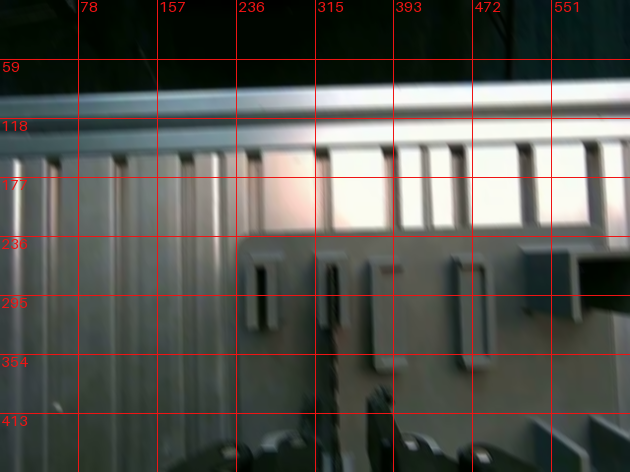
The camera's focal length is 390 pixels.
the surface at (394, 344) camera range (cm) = 20.8
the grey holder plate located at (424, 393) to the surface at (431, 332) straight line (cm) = 3.4
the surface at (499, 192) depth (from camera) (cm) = 22.6
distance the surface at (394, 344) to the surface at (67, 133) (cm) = 22.8
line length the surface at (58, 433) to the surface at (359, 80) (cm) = 100.3
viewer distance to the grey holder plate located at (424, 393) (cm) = 21.5
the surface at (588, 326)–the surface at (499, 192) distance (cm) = 9.0
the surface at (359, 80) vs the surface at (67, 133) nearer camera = surface at (67, 133)
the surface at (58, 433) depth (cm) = 22.2
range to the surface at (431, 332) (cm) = 21.6
